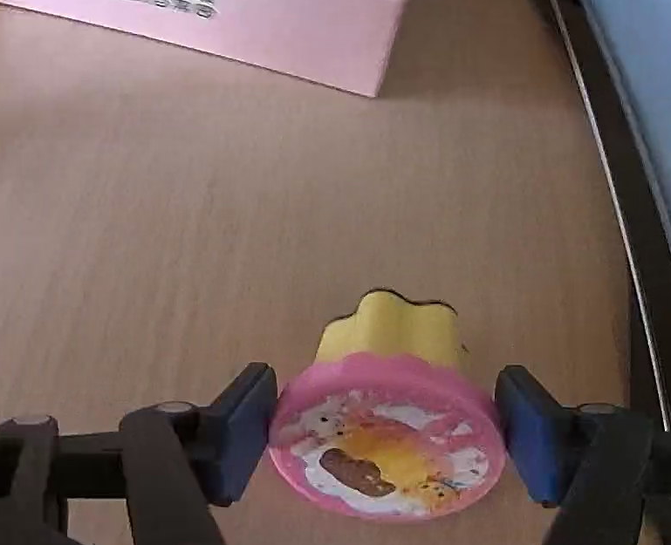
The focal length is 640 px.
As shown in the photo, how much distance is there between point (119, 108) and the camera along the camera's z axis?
0.783 feet

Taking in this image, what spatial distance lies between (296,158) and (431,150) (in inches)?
2.19

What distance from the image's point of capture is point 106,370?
0.588 feet

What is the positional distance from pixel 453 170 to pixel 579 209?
2.16 inches

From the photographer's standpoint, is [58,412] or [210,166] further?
[210,166]

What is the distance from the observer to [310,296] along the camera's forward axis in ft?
0.674

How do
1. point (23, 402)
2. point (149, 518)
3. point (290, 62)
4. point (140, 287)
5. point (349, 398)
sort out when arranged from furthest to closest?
point (290, 62)
point (140, 287)
point (23, 402)
point (349, 398)
point (149, 518)

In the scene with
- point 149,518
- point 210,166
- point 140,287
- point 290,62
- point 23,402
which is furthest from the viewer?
point 290,62

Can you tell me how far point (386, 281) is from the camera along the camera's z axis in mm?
213

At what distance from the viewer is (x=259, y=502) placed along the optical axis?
167 mm

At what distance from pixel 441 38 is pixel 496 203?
0.110 meters

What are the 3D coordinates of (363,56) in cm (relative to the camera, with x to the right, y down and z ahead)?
(1.1, -8.8, 25.1)

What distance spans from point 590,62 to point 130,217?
0.207 m

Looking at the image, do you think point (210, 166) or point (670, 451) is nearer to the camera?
point (670, 451)

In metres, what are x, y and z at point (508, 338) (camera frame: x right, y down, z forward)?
(0.057, 0.023, 0.208)

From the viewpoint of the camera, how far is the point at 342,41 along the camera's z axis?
24.8 centimetres

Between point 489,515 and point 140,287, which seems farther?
point 140,287

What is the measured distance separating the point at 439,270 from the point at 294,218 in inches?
2.09

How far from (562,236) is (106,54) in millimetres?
206

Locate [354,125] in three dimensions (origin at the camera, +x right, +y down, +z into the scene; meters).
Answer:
(0.007, -0.059, 0.254)

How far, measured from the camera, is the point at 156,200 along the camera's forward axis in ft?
0.710

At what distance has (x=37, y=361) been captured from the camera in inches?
6.95

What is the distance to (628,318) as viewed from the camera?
0.220 metres
